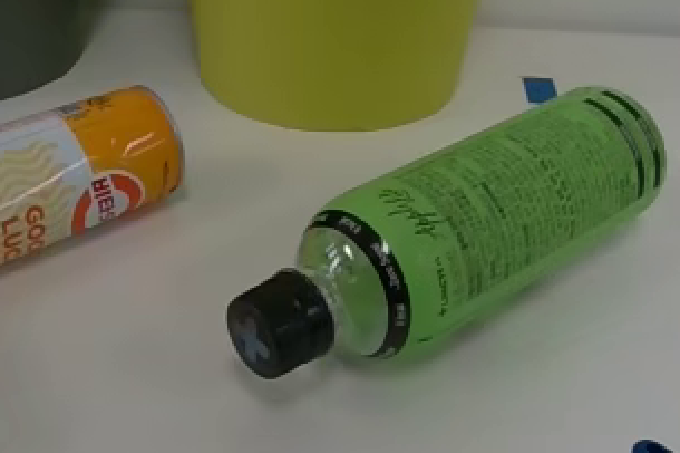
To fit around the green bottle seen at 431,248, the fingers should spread 6.0 centimeters.
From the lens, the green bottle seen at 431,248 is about 29.3 centimeters away.
